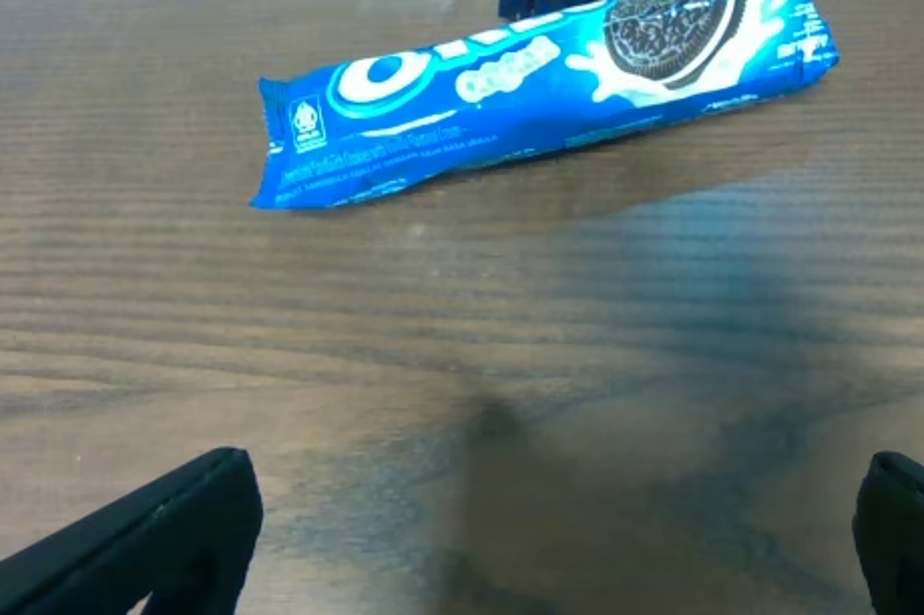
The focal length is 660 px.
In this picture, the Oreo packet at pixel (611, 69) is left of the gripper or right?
Right.

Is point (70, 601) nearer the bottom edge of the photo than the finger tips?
Yes.

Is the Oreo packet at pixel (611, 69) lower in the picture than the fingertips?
No.

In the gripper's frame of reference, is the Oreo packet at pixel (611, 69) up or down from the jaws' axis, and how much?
Up by 0.036 m.

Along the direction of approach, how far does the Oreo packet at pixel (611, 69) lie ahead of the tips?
0.127 m.

